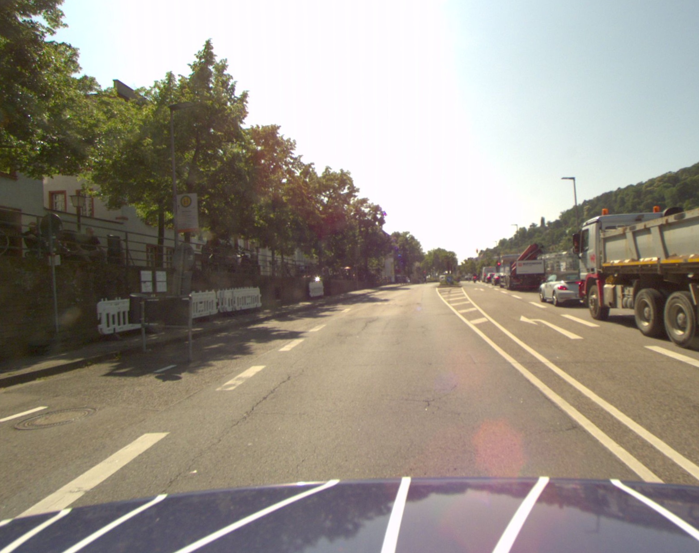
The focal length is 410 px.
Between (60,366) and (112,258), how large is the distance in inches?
261

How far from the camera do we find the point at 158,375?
26.4 feet

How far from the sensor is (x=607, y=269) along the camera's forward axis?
998 centimetres

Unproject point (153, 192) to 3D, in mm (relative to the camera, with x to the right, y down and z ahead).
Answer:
(-8384, -3679, 19281)

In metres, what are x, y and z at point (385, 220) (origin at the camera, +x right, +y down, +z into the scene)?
(4.39, -6.43, 46.22)

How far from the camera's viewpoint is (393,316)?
1595cm

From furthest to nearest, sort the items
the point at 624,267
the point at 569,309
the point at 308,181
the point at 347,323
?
the point at 308,181 > the point at 569,309 > the point at 347,323 > the point at 624,267

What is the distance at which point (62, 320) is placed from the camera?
10.6 meters

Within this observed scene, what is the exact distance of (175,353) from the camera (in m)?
10.4

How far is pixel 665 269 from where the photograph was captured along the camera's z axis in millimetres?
7283

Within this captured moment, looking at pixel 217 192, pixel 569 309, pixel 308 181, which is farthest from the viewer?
pixel 308 181

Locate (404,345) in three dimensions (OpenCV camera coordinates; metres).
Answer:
(1.33, 1.61, 9.39)

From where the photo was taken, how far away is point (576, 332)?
10.1m

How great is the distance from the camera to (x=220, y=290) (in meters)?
16.8

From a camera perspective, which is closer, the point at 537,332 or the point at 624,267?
the point at 624,267

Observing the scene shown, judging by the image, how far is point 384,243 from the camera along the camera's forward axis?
4543 centimetres

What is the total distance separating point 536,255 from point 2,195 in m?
31.0

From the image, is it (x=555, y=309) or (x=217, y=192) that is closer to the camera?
(x=555, y=309)

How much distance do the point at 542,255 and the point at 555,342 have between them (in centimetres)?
2183

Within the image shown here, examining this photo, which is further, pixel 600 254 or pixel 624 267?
pixel 600 254

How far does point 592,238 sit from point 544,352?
213 inches

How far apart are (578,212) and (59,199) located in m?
35.3

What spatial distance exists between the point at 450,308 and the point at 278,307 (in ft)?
27.8
